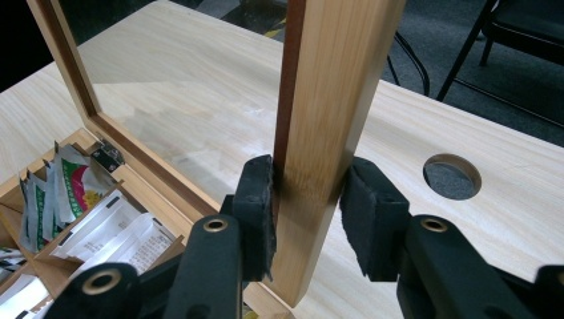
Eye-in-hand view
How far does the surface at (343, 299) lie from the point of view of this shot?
Somewhere near 219 millimeters.
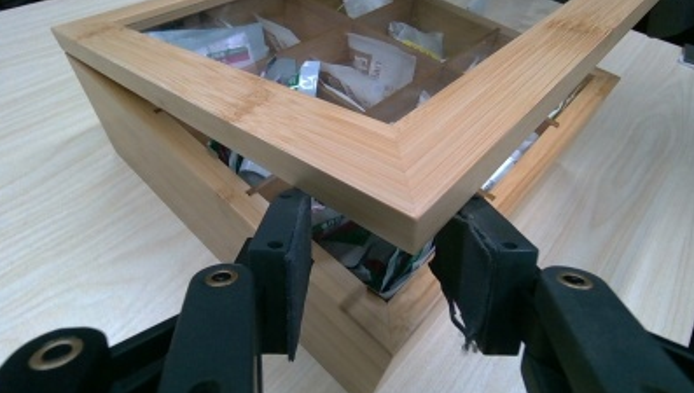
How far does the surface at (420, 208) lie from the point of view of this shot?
Somewhere near 76 millimeters.
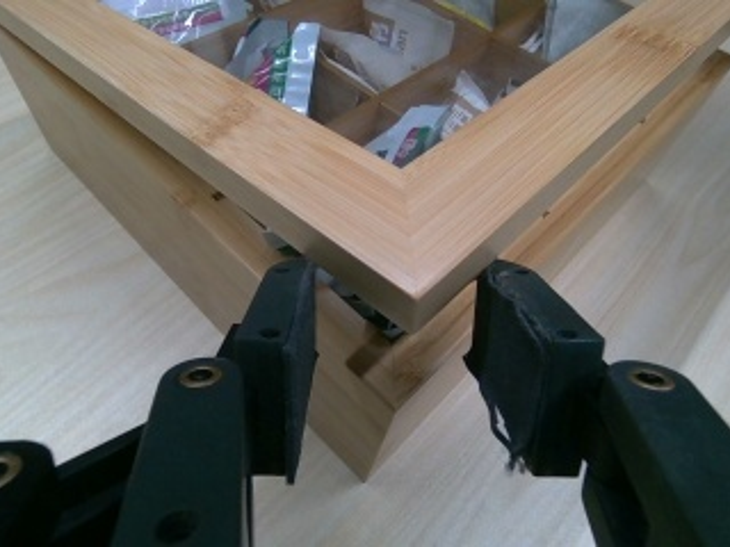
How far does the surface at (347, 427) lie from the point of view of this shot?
Somewhere near 147 millimeters.
